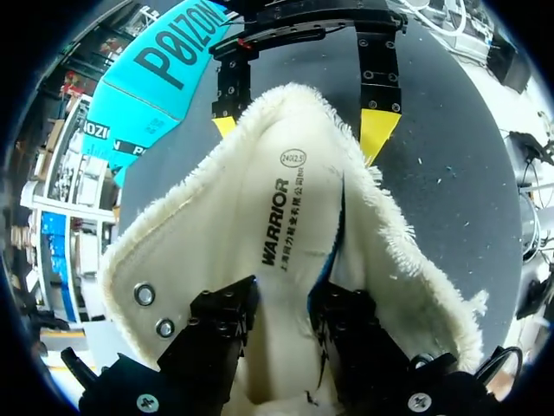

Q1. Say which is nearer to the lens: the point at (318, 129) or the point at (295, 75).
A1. point at (318, 129)

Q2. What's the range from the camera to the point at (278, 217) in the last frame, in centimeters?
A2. 10.8

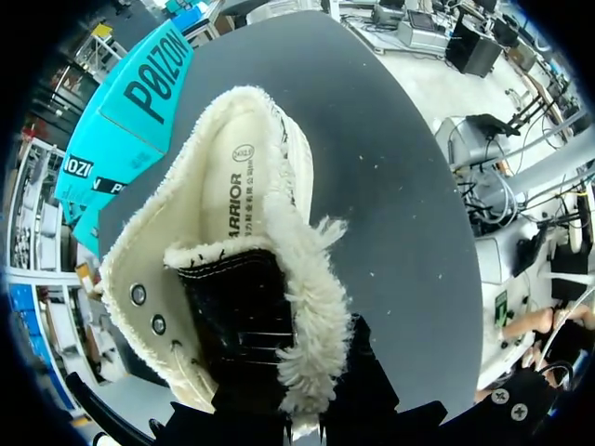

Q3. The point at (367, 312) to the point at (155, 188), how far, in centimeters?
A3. 33.7

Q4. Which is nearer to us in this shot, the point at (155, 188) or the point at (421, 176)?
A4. point at (421, 176)

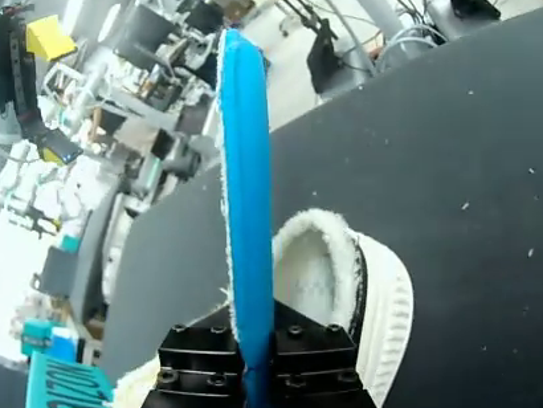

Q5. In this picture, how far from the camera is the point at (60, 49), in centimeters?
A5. 11.3

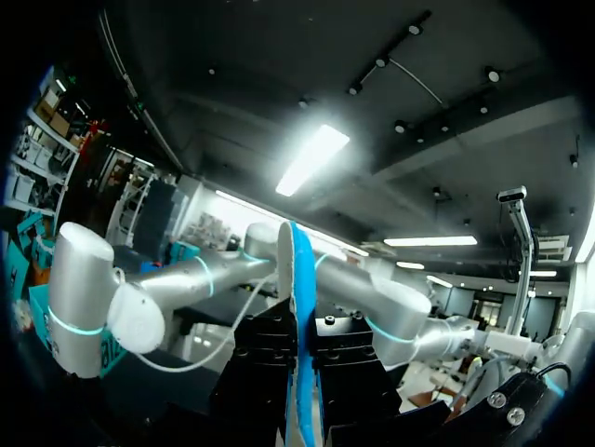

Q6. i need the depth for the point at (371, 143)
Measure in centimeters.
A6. 243.8

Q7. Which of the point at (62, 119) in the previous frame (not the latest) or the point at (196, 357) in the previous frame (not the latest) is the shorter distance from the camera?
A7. point at (196, 357) in the previous frame (not the latest)

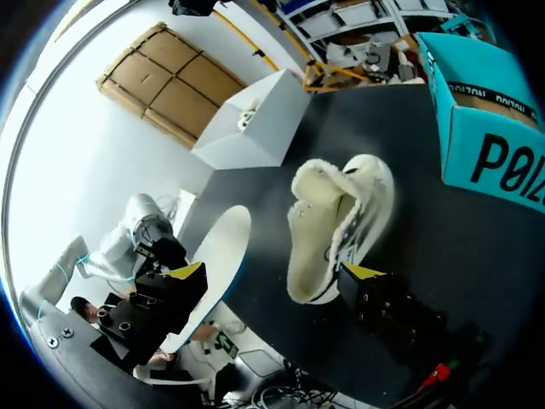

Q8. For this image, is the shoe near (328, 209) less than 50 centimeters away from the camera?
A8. Yes.

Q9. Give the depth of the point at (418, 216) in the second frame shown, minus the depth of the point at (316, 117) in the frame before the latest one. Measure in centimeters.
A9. -220.7

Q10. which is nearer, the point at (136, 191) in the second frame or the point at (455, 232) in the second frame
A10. point at (455, 232) in the second frame

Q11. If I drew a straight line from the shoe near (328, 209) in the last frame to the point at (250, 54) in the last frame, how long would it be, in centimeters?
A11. 200.9

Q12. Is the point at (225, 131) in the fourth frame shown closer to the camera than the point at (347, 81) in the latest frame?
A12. No.

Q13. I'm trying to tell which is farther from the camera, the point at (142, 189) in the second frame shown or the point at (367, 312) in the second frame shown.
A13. point at (142, 189) in the second frame shown

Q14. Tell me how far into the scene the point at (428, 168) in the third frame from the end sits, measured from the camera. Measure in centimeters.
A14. 14.8

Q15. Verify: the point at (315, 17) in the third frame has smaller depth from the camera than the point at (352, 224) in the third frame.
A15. No.

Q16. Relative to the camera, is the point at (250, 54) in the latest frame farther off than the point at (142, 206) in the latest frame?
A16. Yes.

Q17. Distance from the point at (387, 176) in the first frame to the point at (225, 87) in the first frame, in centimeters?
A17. 12.4

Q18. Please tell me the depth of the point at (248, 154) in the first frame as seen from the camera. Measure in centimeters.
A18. 11.0

